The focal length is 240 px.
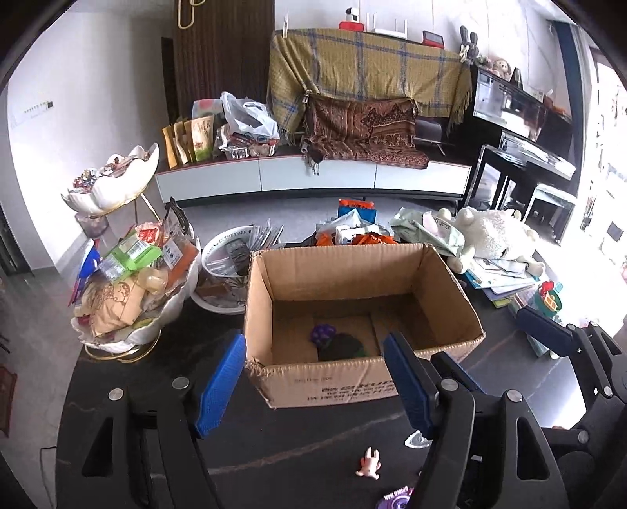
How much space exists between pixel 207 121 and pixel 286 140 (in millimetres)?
497

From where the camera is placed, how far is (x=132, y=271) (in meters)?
0.286

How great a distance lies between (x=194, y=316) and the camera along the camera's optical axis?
400mm

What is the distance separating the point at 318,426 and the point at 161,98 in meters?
3.974

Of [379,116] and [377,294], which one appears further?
[379,116]

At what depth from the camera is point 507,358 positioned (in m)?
0.315

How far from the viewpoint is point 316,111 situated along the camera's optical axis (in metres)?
1.177

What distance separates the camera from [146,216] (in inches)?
62.26

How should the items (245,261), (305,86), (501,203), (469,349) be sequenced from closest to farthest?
1. (469,349)
2. (245,261)
3. (305,86)
4. (501,203)

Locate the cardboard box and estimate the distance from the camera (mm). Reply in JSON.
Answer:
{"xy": [353, 376], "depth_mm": 204}

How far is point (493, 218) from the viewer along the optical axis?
0.419 m

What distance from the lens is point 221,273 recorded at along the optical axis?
38.2 centimetres

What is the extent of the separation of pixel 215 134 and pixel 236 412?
4.710 ft

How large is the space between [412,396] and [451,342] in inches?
8.60

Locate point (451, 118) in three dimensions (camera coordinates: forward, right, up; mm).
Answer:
(1162, 904, 1011)

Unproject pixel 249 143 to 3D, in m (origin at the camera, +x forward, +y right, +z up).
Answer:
(1.159, -0.354, 0.704)

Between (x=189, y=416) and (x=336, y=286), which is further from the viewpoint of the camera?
(x=336, y=286)

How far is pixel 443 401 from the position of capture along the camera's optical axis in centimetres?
6.7
